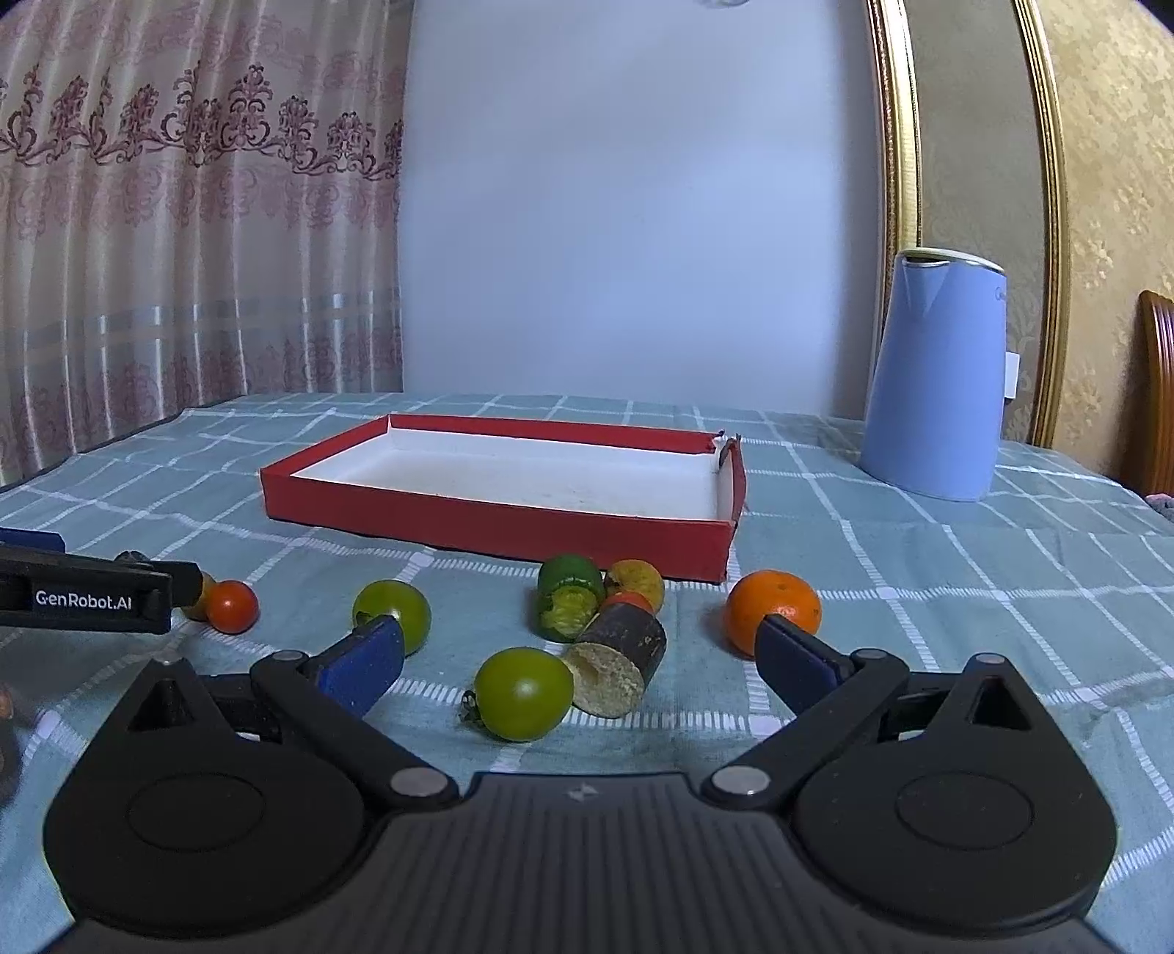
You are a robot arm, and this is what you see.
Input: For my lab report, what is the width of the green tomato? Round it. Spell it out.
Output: three centimetres
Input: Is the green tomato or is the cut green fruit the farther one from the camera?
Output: the cut green fruit
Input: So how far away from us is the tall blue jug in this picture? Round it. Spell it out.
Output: forty centimetres
